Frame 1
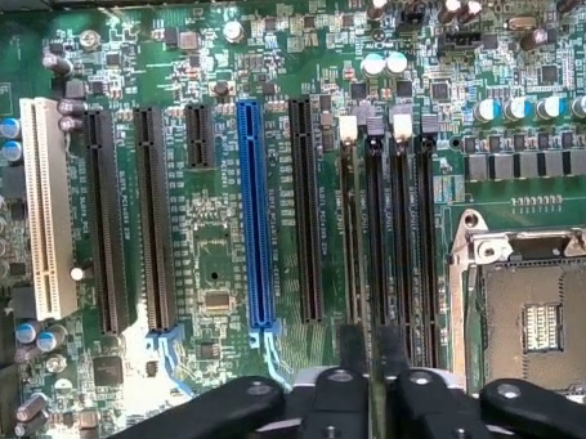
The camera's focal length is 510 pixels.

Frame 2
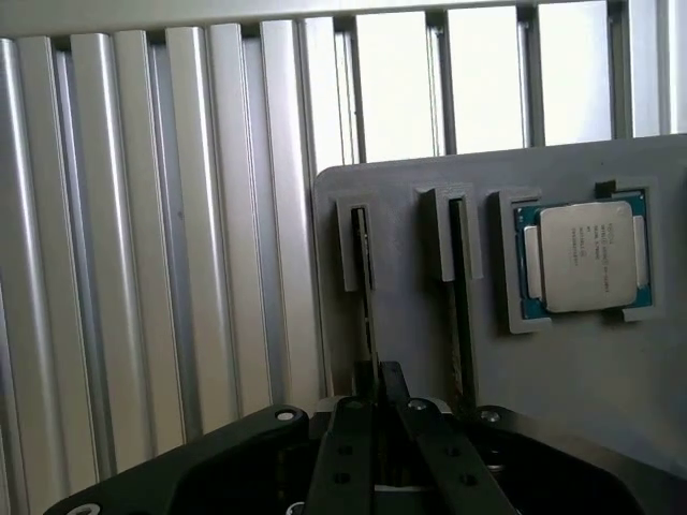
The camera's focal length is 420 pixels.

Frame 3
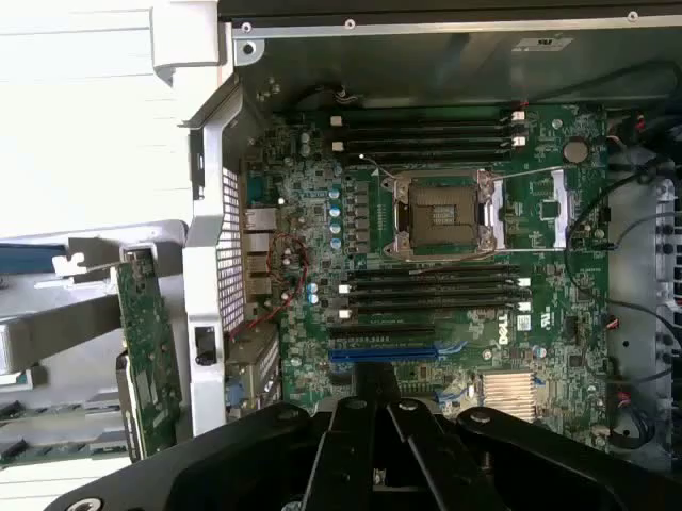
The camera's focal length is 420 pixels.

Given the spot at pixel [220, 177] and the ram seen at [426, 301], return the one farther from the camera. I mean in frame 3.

The ram seen at [426, 301]

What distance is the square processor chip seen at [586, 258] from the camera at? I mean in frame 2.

16.2 centimeters

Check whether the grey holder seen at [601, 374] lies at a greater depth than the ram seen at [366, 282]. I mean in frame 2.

Yep

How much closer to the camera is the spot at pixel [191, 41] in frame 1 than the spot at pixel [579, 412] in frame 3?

15.6 centimeters

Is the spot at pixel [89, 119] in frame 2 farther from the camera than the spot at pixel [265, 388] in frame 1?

Yep

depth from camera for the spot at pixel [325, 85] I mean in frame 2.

17.9 centimeters

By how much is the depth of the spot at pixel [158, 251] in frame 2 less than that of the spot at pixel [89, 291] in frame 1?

3.7 centimeters

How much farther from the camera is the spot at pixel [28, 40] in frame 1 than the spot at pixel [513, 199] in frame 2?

4.5 centimeters

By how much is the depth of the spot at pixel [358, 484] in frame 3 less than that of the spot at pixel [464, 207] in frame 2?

8.0 centimeters

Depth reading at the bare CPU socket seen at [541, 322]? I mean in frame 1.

20.7 centimeters

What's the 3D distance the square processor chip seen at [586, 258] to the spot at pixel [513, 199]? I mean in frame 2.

3.6 centimeters

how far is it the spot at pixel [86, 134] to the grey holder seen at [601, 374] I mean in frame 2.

24.4 centimeters

